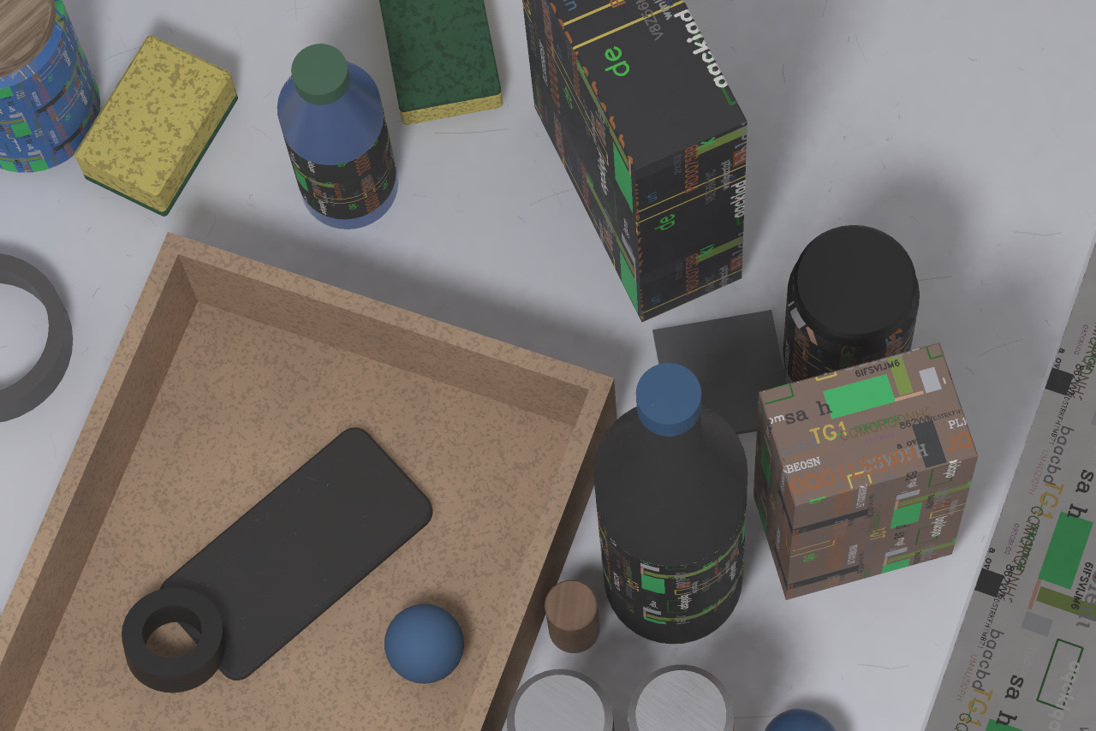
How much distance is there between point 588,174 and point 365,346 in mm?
158

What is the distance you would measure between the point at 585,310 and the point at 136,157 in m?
0.27

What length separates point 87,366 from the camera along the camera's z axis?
178.6cm

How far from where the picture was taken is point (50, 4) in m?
1.71

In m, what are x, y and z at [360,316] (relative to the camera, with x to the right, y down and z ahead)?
(-0.102, -0.027, 1.712)

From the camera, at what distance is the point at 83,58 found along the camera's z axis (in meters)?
1.79

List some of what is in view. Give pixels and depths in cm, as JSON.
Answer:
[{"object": "tile", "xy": [727, 362], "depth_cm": 176.5}]

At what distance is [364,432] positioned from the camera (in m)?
1.75

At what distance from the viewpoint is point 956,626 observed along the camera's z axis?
1712 millimetres

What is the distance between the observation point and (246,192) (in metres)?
1.82

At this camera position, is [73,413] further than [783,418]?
Yes

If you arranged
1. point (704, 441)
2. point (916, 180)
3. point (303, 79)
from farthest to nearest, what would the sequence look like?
point (916, 180) > point (303, 79) > point (704, 441)

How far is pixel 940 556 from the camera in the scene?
5.654 feet

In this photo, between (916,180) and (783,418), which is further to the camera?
(916,180)

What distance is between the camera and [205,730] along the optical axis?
170.7 centimetres

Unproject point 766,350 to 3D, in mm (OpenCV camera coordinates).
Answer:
(122, -8, 1766)

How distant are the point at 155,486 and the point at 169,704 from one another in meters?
0.12

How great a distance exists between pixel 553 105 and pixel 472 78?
3.02 inches
